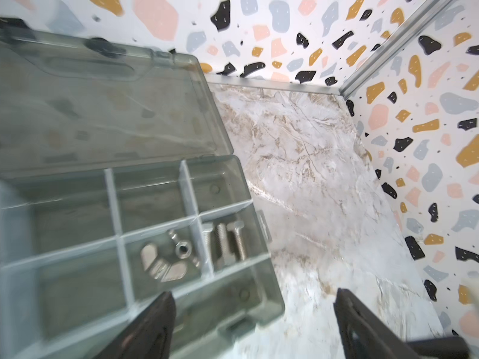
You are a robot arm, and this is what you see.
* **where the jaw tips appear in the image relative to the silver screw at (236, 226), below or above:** below
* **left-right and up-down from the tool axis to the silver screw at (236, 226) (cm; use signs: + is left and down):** 2.5, 7.7
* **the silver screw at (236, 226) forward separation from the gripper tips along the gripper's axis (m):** 0.154
